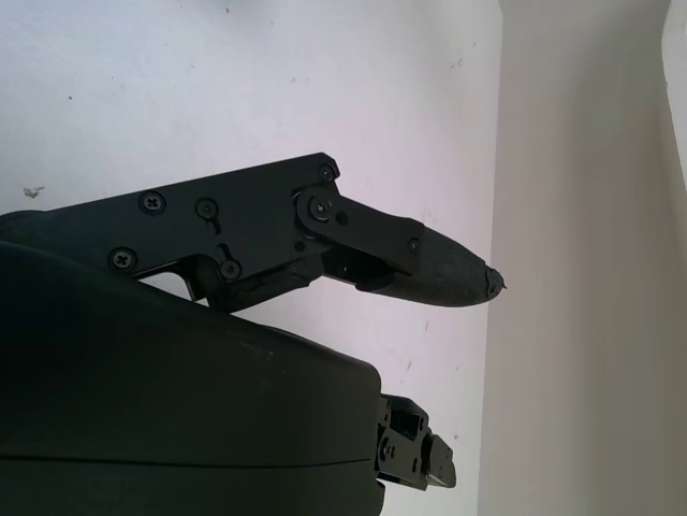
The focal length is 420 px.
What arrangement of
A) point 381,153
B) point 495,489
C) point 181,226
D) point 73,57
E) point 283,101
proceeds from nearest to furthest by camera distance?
point 181,226, point 73,57, point 283,101, point 381,153, point 495,489

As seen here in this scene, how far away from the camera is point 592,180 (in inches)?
22.21

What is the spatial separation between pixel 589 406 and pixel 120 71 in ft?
1.755

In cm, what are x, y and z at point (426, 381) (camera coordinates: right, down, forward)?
(7.0, 11.5, 39.9)

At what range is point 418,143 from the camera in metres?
0.418

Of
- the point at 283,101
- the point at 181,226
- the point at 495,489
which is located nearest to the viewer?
the point at 181,226

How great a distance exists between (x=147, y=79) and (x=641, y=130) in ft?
1.991

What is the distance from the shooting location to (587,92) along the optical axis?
613mm

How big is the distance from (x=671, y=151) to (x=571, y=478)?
41.1 centimetres

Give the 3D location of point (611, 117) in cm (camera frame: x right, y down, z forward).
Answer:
(36.0, -19.7, 58.2)

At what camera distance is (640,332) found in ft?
1.556

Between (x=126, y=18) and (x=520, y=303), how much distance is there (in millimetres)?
516

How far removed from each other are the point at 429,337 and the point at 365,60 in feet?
0.840

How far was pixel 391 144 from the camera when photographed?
1.223 ft

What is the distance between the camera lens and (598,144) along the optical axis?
22.73 inches

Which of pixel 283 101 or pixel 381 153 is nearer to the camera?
pixel 283 101

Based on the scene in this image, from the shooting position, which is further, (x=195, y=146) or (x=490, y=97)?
(x=490, y=97)

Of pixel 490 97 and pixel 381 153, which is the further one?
pixel 490 97

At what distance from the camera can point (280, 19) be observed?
0.264 metres

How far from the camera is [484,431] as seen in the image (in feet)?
1.698

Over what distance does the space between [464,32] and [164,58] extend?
0.486 m

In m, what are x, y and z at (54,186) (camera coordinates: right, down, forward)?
(-0.107, -0.026, 0.150)

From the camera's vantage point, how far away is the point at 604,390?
474 mm
